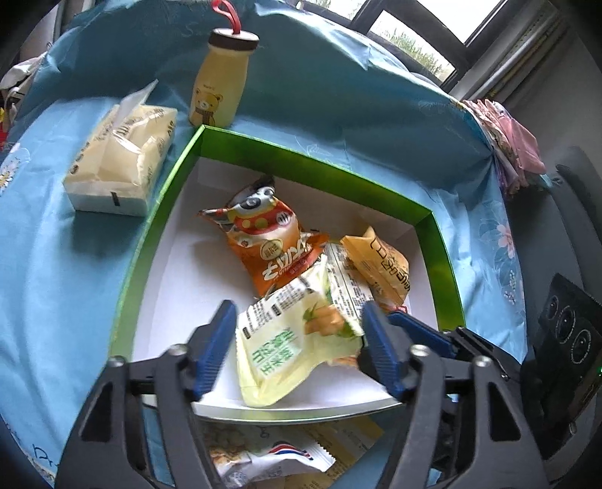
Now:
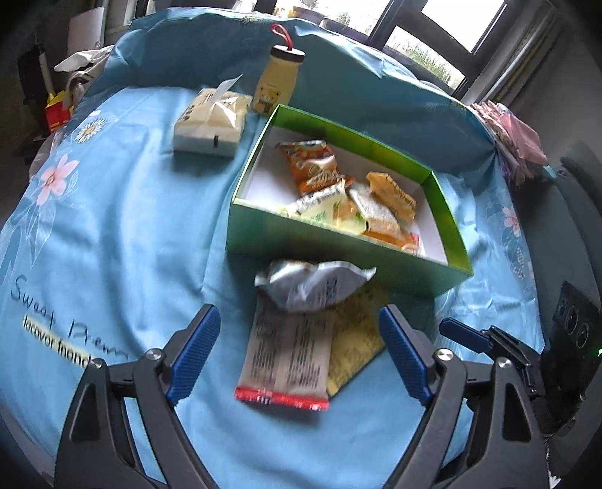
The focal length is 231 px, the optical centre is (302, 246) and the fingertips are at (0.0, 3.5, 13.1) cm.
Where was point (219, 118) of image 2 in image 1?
[112, 167]
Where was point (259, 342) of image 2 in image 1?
out of view
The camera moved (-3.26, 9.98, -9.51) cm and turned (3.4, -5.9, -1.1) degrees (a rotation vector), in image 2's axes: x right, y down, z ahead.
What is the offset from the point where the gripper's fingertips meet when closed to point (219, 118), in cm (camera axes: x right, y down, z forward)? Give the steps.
Match in image 1: (112, 167)
Lens distortion: too large to triangulate
Depth by eye ≈ 24.2 cm
Right of the camera ≈ -10.3 cm
Down from the camera ≈ -15.9 cm
From the fingertips = (right, down, depth) - fingertips = (-10.3, -15.9, 24.2) - (0.0, 3.5, 13.1) = (-10.3, -19.4, 11.1) cm
Would the fingertips close on that exact spot? no
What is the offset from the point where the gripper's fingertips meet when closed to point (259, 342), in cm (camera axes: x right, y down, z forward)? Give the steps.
Match in image 1: out of view, so can't triangulate
Depth by eye ≈ 17.1 cm
Right of the camera ≈ -3.4 cm
Down from the camera ≈ 7.7 cm
From the fingertips = (right, down, depth) - fingertips = (-3.4, 7.7, 17.1) - (0.0, 3.5, 13.1) = (-3.4, 4.2, 4.0) cm
Would the fingertips close on that exact spot? no
